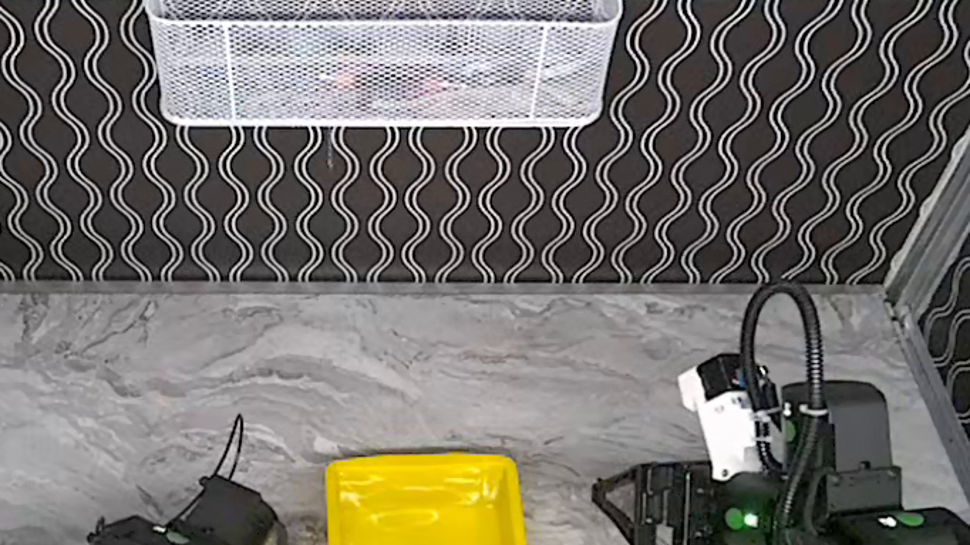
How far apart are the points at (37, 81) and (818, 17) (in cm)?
76.6
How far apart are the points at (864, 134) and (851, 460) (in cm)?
58.8
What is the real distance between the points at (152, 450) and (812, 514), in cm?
65.1
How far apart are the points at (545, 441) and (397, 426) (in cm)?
15.4
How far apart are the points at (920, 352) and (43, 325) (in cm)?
101.5
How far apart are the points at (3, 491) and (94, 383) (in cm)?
15.7
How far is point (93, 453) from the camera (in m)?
1.081
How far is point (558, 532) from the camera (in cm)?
103.2
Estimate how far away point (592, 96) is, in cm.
92.2
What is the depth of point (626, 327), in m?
1.199
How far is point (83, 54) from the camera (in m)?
1.052
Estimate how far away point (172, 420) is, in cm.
111.6
